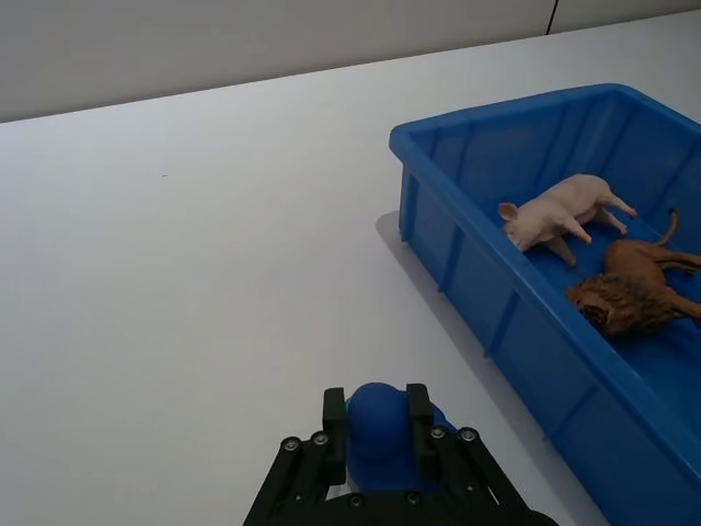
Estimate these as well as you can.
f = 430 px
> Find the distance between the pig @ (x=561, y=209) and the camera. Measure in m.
It's 0.248 m away.
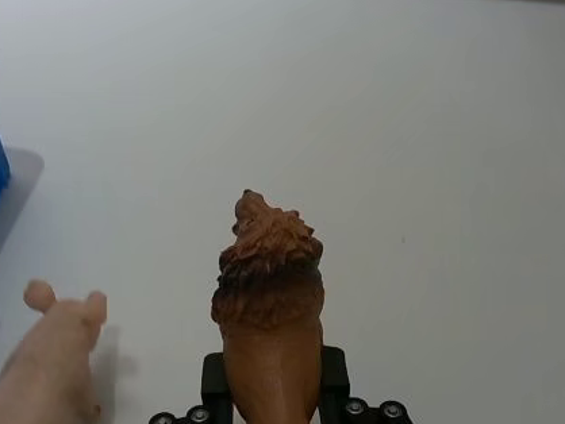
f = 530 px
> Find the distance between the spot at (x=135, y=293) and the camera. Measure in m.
It's 0.243 m away.
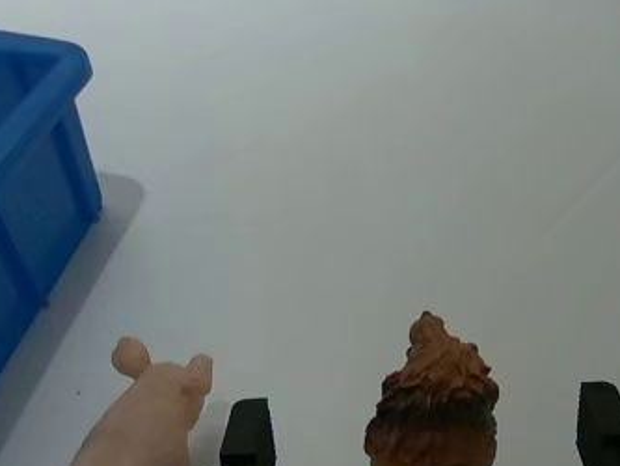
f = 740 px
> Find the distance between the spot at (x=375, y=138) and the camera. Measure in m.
It's 0.358 m away.
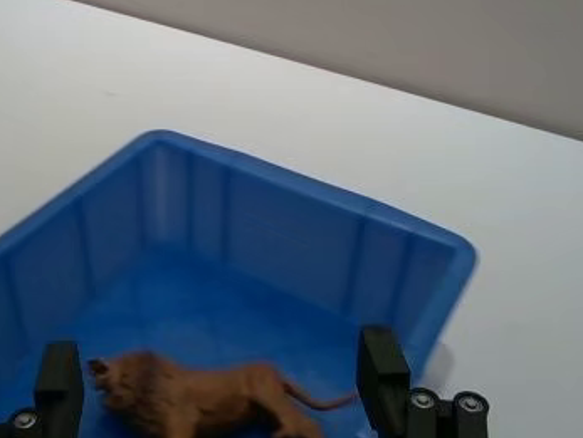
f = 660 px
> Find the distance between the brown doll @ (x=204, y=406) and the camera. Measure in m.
It's 0.271 m away.
